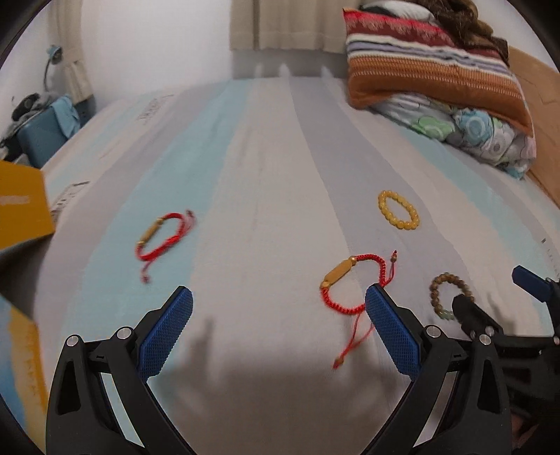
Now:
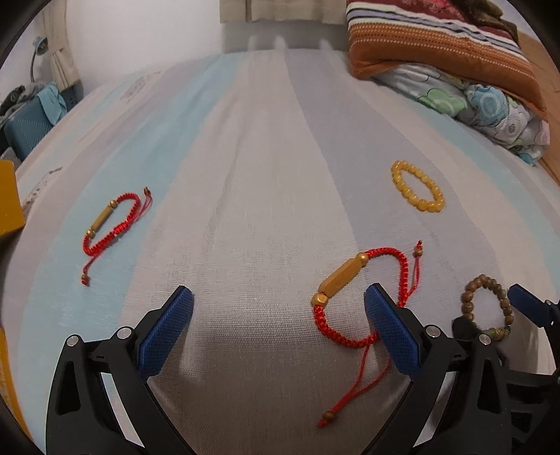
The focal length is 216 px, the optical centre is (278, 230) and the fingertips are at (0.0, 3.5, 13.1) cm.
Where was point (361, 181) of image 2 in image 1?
[354, 208]
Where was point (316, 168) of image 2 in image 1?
[321, 197]
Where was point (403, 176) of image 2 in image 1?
[387, 203]
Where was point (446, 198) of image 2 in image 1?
[421, 218]
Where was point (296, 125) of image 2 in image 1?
[303, 160]
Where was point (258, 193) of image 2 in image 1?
[279, 216]
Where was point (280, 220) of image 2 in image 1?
[296, 235]
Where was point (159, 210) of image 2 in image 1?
[204, 227]
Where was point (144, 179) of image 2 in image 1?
[183, 201]
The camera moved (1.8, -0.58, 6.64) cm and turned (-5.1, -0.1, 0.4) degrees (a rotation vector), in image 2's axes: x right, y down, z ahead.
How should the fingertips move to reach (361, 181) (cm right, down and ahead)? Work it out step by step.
In image 1: (354, 208)
Lens distortion: small
With the camera's turn undone = (354, 208) rotated by (5.1, 0.1, -0.4) degrees = (355, 188)
Parallax in y = 188 − 181 = 7 px, too small to triangulate
Estimated depth ≈ 18.0 cm
Right of the camera ≈ 7.4 cm
Down from the camera ≈ -4.4 cm
From the fingertips = (right, down, depth) − fingertips = (7.4, -4.4, 18.0) − (0.0, 3.5, 13.1) = (7.4, -7.9, 4.9) cm
Would the fingertips close on that exact spot? no
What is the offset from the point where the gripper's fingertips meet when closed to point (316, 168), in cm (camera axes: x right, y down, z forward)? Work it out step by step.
In image 1: (321, 197)
Lens distortion: too large to triangulate
Estimated depth ≈ 19.1 cm
Right of the camera ≈ 3.5 cm
Down from the camera ≈ -5.7 cm
From the fingertips = (right, down, depth) − fingertips = (3.5, -5.7, 19.1) − (0.0, 3.5, 13.1) = (3.5, -9.2, 6.0) cm
Would the fingertips close on that exact spot? no
